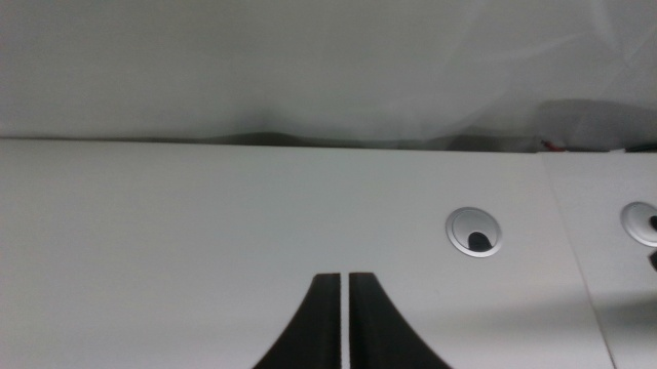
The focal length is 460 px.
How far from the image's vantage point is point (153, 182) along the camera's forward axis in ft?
1.519

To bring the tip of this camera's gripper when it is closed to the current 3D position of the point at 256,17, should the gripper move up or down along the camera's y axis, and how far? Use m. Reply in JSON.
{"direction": "up", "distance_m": 0.171}

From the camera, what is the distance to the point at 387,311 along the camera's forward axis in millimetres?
94

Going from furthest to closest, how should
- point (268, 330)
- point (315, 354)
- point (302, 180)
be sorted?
1. point (302, 180)
2. point (268, 330)
3. point (315, 354)

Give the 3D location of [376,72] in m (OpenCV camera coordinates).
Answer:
(0.054, -0.114, 0.460)

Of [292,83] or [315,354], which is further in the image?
[292,83]

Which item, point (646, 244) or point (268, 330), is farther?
point (646, 244)

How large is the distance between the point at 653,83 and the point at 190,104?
52.1 centimetres

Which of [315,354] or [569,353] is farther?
[569,353]

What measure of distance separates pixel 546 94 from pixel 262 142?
328 mm

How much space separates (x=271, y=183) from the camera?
0.478 meters

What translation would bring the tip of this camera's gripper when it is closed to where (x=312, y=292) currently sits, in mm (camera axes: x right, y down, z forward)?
(-9, -8, -15)

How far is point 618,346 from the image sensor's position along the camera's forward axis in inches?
16.78

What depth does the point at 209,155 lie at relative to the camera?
489 mm

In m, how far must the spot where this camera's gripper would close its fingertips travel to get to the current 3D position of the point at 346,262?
0.324

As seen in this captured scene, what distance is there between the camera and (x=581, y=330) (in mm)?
428

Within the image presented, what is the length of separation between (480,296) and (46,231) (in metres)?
0.404

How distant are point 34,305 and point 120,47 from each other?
22.7cm

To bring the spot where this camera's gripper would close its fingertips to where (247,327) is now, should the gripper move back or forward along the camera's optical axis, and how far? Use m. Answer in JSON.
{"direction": "forward", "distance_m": 0.277}

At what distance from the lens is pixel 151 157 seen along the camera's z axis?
0.479m

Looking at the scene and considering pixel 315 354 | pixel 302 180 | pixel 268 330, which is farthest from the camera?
pixel 302 180

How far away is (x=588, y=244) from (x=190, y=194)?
0.413 metres

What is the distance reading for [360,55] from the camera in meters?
0.437

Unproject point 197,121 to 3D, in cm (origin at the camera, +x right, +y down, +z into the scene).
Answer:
(-13.0, -6.9, 48.7)

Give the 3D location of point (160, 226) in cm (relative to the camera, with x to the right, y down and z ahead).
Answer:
(-15.2, 3.7, 43.8)

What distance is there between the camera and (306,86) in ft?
1.518

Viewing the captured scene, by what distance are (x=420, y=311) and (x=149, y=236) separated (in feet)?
0.846
